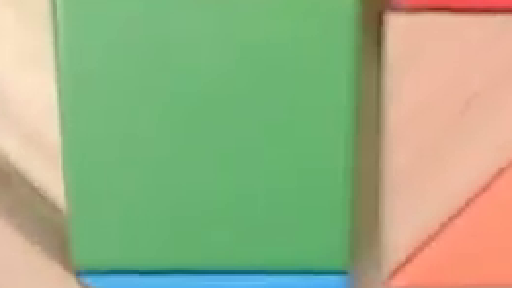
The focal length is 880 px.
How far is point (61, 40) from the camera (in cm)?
10.4
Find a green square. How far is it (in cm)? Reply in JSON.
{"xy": [208, 96], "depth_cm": 10.8}
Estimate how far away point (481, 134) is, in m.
0.116
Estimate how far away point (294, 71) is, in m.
0.107
